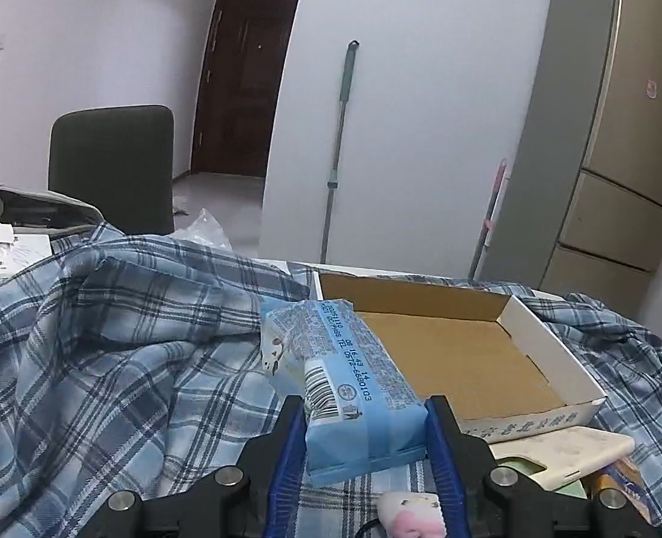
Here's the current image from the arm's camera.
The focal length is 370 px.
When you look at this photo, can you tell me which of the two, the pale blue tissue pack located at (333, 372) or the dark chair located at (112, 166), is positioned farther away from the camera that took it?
dark chair

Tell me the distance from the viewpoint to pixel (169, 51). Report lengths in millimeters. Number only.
2587

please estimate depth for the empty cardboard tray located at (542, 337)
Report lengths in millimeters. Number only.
344

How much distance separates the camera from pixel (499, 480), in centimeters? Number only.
6.2

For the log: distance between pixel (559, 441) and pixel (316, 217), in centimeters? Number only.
129.4

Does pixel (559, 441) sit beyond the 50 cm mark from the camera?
no

